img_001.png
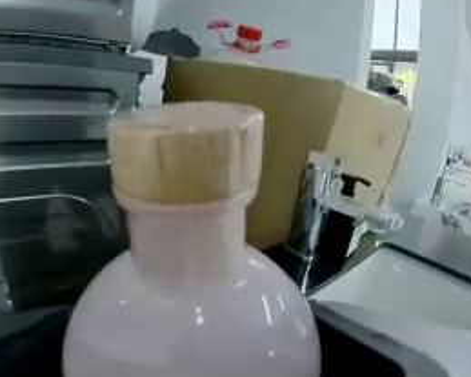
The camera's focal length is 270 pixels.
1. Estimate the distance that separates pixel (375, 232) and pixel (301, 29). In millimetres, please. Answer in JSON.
{"answer_mm": 883}
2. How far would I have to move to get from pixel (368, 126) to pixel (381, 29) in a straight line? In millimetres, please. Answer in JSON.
{"answer_mm": 6352}
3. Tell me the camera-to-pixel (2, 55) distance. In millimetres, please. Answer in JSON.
{"answer_mm": 297}
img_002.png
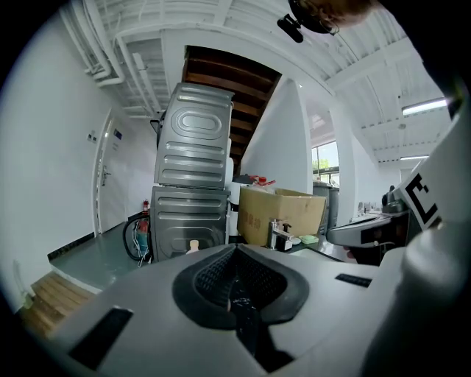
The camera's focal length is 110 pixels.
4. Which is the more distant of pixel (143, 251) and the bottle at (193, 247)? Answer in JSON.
{"answer": "pixel (143, 251)"}
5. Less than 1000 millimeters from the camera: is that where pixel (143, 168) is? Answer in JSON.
{"answer": false}
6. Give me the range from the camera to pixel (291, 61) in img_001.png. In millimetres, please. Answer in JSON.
{"answer_mm": 1111}
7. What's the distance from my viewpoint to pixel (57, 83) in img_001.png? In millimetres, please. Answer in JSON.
{"answer_mm": 369}
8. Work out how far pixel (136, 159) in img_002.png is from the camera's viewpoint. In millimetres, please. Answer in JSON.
{"answer_mm": 2109}
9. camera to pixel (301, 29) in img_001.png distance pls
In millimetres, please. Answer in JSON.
{"answer_mm": 1052}
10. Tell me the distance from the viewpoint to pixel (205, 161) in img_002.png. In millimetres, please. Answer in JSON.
{"answer_mm": 718}
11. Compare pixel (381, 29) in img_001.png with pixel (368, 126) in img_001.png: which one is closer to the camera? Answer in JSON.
{"answer": "pixel (368, 126) in img_001.png"}
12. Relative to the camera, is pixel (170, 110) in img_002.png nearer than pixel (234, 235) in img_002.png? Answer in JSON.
{"answer": true}
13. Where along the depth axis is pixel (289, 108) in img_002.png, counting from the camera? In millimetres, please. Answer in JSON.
{"answer_mm": 1184}
